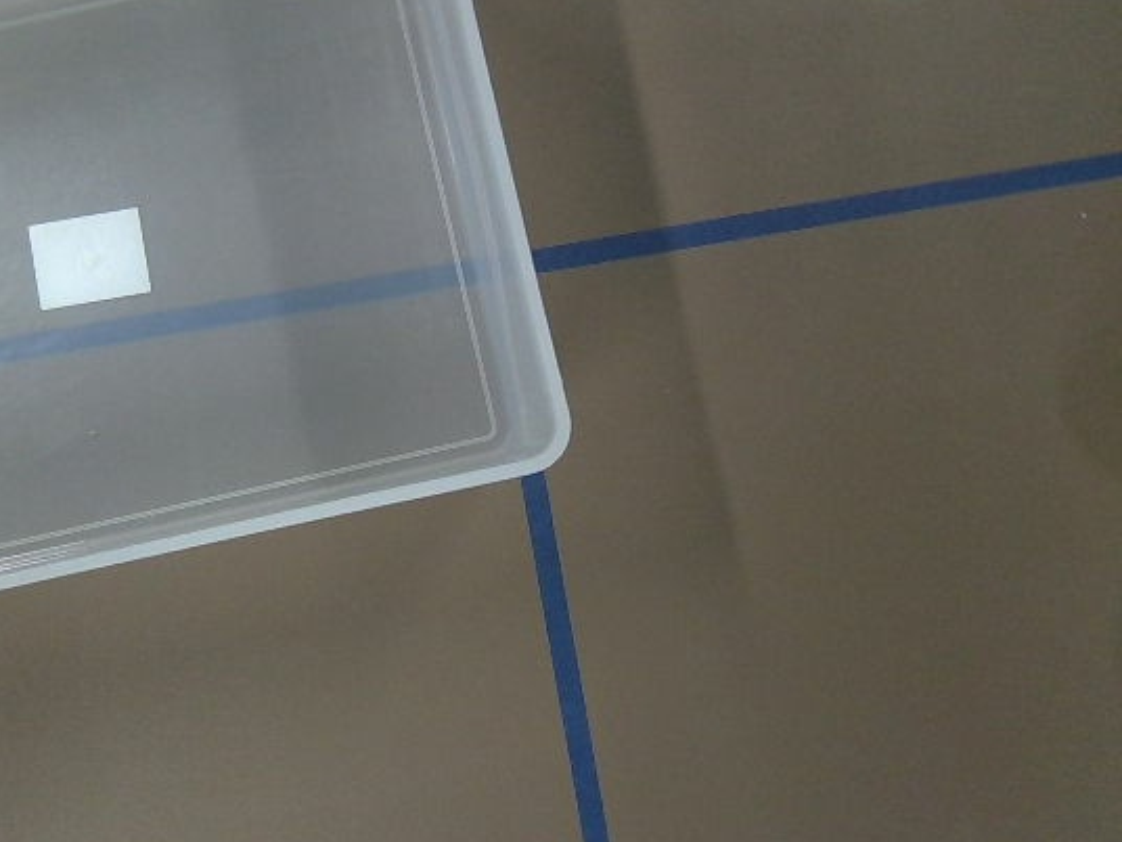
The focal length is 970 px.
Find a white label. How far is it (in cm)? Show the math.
Pixel: (91, 256)
Edges: (35, 268), (144, 249)
Span in the image = sqrt((144 - 35)**2 + (268 - 249)**2) = 111 px
Real span ~ 4.4 cm
Distance = focal length * real span / span in the image = 970 * 4.4 / 111 = 38.5 cm
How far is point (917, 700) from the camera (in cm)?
38.6
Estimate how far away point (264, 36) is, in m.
0.392
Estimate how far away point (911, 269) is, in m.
0.392
